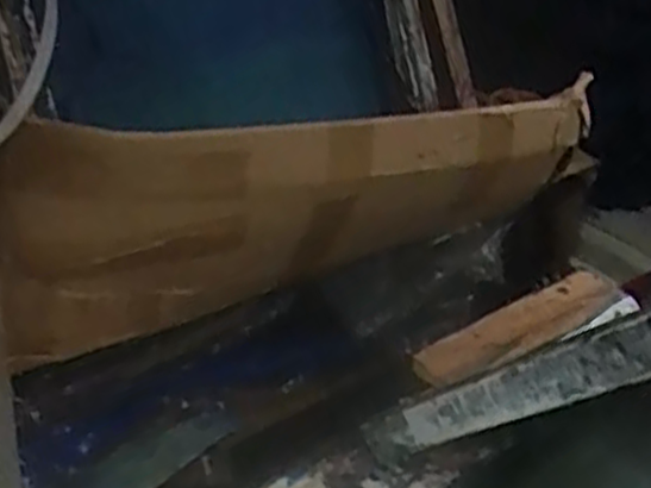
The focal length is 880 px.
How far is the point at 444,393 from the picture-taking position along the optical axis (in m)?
0.700

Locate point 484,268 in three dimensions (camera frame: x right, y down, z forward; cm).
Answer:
(21.3, 3.3, 117.9)

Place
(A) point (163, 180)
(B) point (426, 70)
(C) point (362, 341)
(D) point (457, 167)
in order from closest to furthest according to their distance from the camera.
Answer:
(A) point (163, 180)
(D) point (457, 167)
(B) point (426, 70)
(C) point (362, 341)

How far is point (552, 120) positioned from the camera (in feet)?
2.870

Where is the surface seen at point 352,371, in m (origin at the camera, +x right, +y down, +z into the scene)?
(0.036, 0.167, 1.154)

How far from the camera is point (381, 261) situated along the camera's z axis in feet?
3.719

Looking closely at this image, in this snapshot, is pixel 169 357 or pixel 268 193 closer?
pixel 268 193

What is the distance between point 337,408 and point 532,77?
49.9 centimetres

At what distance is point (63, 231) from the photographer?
0.687 m

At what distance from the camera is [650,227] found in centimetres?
129.2

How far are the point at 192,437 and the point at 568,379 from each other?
602 millimetres

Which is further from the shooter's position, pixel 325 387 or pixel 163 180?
pixel 325 387

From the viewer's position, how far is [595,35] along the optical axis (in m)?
1.111

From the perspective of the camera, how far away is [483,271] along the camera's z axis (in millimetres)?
1182

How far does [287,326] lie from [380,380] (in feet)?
0.466

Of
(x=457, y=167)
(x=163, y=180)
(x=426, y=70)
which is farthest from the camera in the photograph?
(x=426, y=70)

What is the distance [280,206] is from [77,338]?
21.2cm

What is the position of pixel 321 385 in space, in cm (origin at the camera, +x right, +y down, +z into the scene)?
(-0.5, 18.3, 114.9)

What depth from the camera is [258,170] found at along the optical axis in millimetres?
714

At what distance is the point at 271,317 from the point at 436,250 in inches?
9.05

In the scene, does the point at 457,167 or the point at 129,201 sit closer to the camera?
the point at 129,201

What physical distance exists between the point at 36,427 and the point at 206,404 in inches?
8.29

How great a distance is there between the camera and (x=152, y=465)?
3.401 ft
